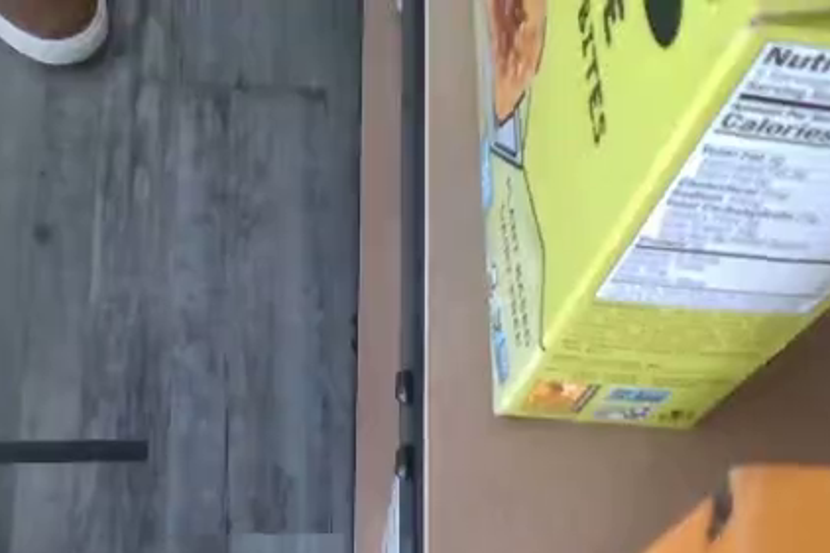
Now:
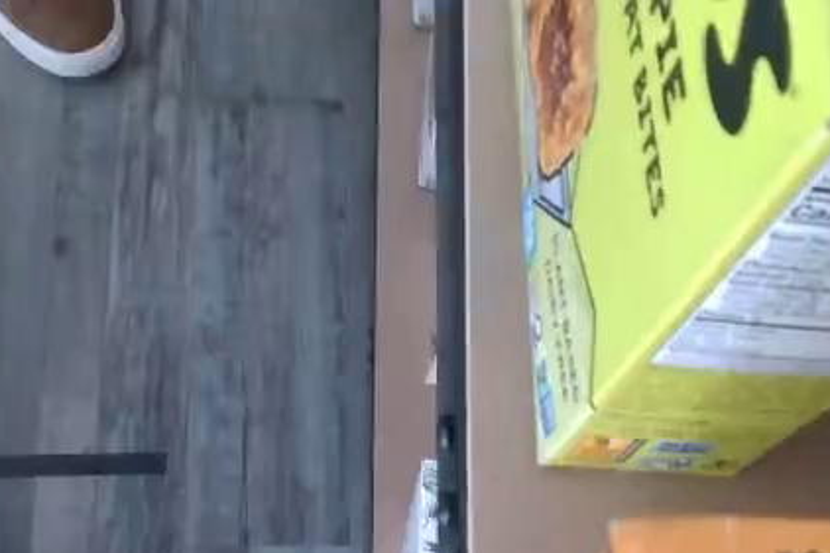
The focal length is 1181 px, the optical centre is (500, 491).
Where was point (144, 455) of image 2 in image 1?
[126, 443]
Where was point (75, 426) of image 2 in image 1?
[57, 413]
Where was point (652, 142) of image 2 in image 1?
[594, 69]
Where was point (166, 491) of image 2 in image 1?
[147, 479]
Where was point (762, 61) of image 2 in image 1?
out of view
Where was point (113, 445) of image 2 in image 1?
[94, 433]
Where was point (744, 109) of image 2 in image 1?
[676, 21]
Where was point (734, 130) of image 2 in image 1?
[667, 43]
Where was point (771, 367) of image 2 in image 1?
[717, 301]
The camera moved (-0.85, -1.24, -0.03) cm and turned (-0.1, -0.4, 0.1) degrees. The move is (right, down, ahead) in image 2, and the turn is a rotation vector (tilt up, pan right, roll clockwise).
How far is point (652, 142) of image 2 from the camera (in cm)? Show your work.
Same point in image 1: (594, 69)
Lens distortion: small
Corrected for the turn = (594, 69) rotated by (0.1, 0.4, -0.1) degrees = (602, 66)
Parallax in y = 66 - 142 = -76 px
Pixels from centre = 66 - 491 = -425 px
Depth = (focal length * move down - pixels from centre * move ahead) / parallax = (1181 * (-1.24) - (-425) * (-0.03)) / (-76) = (-1464.44 - 12.75) / (-76) = -1477.19 / (-76) = 19.4 cm
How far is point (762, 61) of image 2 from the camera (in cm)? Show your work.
Same point in image 1: out of view, so can't triangulate
Depth ~ 15.8 cm
